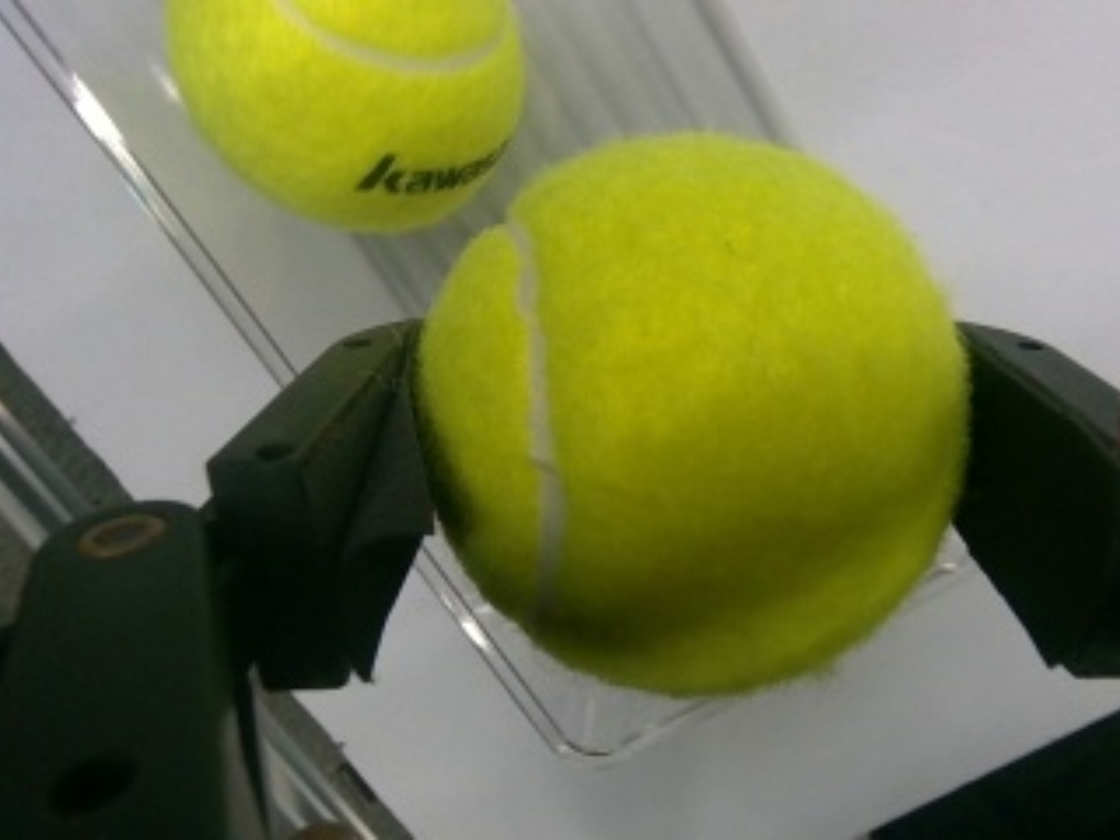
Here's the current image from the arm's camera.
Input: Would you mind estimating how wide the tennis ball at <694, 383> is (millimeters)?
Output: 65 millimeters
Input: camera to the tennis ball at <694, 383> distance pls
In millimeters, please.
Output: 75 millimeters
